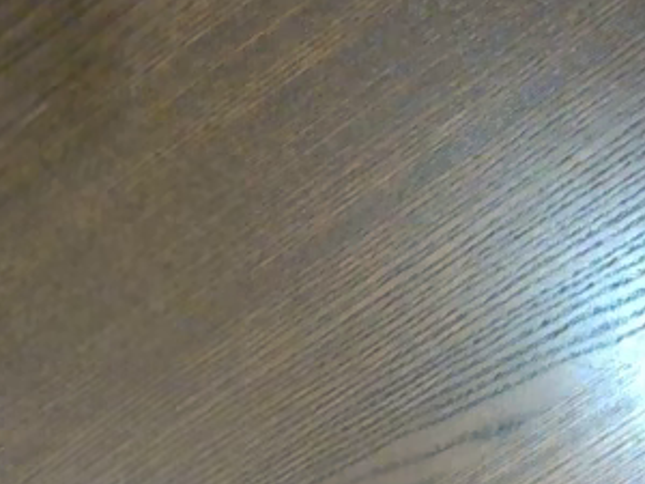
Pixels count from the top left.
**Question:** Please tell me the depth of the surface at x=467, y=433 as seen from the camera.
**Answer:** 0.233 m

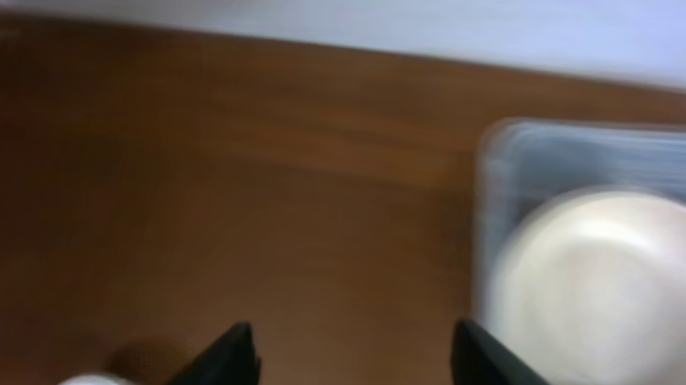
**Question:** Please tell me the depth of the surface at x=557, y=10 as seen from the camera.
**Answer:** 0.361 m

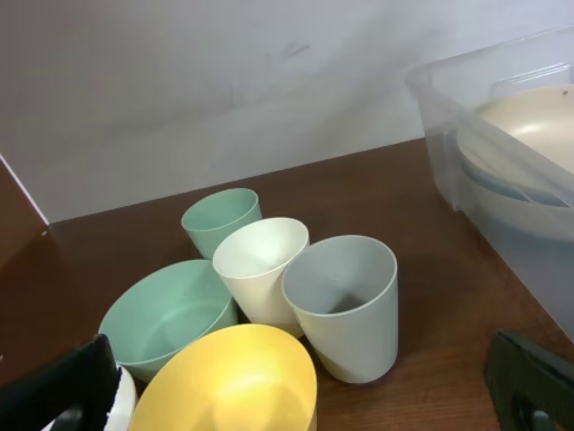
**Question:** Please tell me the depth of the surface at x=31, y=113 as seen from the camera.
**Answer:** 0.628 m

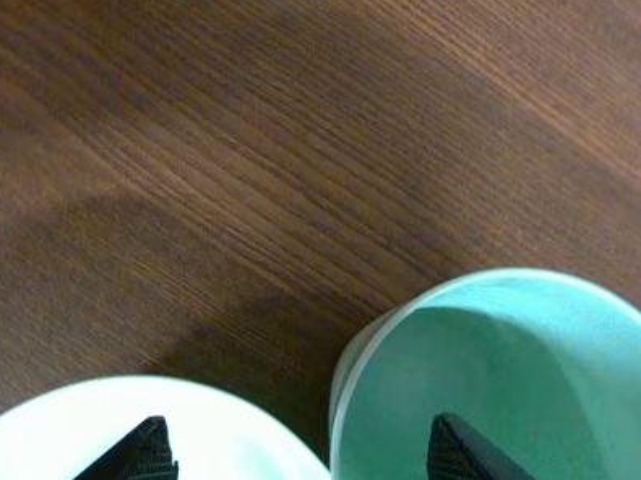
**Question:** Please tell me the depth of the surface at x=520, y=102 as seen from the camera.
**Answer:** 0.206 m

